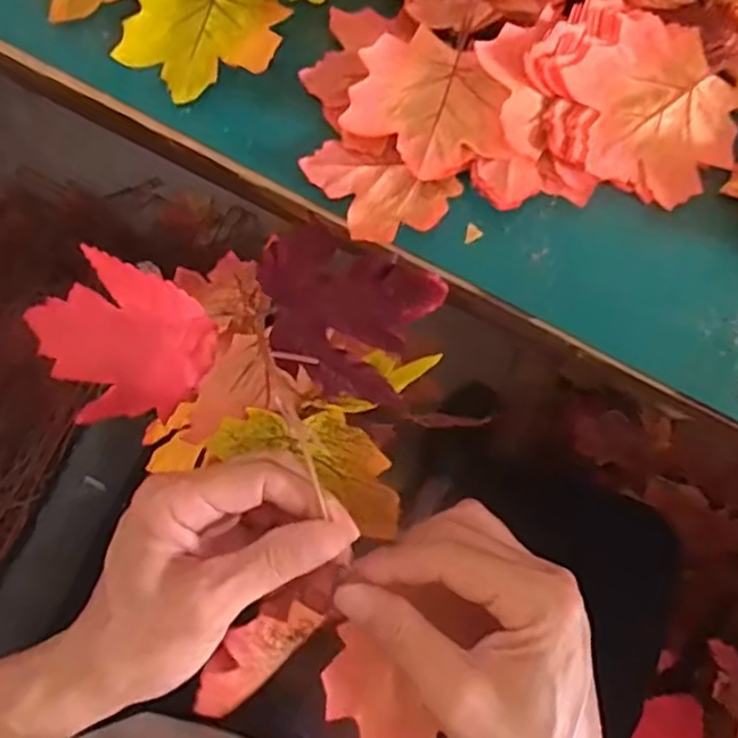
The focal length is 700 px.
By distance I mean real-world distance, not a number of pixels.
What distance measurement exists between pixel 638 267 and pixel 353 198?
0.154 metres

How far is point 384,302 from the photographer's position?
29.2 cm

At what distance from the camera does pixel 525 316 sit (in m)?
0.361

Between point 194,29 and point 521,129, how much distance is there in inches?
7.43

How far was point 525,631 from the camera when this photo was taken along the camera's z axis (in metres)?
0.275

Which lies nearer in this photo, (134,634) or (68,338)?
(134,634)

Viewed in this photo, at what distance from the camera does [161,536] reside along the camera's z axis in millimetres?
281

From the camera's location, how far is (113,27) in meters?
0.373

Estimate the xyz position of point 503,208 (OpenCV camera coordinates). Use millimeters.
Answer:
(69, -82, 352)

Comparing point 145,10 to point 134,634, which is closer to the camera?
point 134,634

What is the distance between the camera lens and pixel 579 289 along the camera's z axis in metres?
0.364

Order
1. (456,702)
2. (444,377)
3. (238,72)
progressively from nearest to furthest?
(456,702), (238,72), (444,377)

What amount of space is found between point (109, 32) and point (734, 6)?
332 millimetres

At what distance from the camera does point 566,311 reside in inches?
14.23

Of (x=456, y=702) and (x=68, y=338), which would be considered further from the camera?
(x=68, y=338)

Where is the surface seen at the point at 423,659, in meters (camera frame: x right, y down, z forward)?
(0.020, 0.111, 0.278)

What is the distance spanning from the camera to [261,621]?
0.997 ft

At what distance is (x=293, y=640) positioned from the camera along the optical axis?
30.7 cm

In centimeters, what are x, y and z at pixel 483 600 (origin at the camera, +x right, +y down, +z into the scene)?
(4.5, 9.1, 28.4)

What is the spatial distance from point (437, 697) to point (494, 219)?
0.227 meters

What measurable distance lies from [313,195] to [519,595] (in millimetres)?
217

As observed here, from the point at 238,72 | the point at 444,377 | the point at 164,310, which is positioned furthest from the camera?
the point at 444,377

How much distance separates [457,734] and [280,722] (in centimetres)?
19.7
